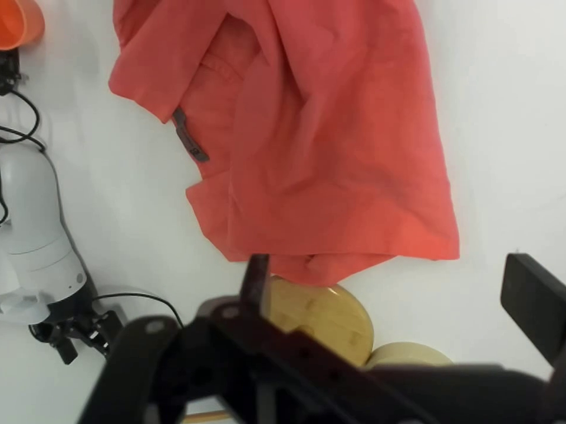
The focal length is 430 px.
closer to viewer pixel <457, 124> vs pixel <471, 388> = pixel <471, 388>
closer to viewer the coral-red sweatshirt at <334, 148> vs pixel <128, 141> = the coral-red sweatshirt at <334, 148>
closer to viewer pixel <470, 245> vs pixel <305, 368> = pixel <305, 368>
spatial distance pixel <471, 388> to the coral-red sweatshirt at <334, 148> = 326 mm
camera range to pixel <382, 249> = 423 mm
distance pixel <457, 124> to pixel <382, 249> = 136 mm
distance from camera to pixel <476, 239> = 417 mm
